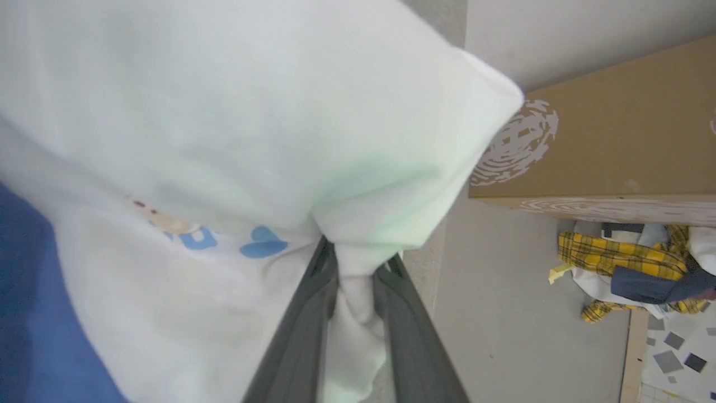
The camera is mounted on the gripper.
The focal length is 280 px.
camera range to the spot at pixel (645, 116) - 17.1 inches
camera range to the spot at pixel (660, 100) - 16.5 inches
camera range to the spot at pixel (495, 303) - 30.2 inches
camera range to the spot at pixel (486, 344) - 29.5 inches
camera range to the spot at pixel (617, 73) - 18.7 inches
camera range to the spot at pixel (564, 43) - 20.1 inches
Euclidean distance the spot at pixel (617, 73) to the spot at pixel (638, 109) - 3.2 inches
